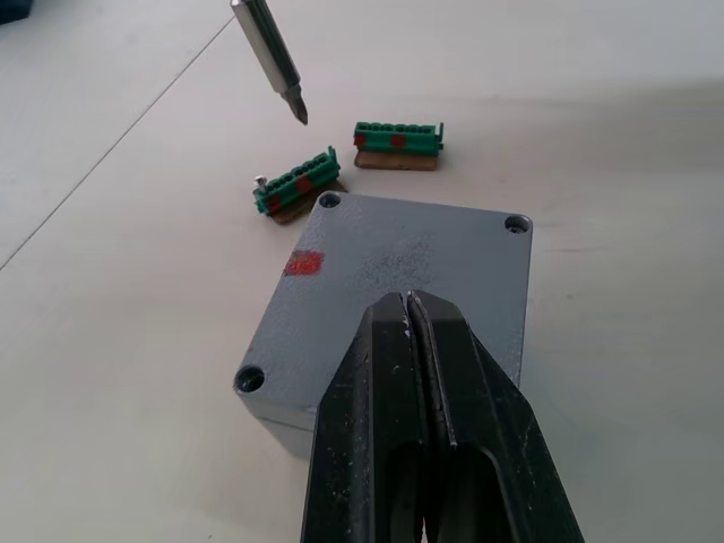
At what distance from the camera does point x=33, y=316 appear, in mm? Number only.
190
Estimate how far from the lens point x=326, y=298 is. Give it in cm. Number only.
12.2
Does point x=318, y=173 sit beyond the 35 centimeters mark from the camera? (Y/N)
N
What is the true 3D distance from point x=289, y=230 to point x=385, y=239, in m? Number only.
0.088
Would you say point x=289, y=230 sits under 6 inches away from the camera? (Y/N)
N
